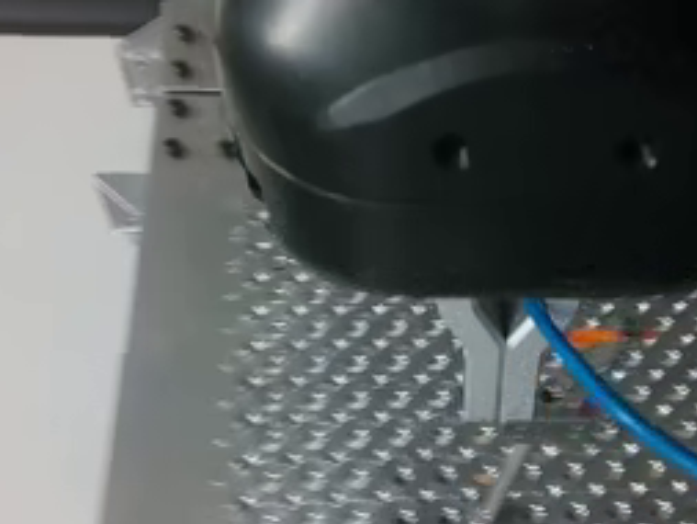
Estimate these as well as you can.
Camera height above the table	37 centimetres
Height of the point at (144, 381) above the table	0 centimetres
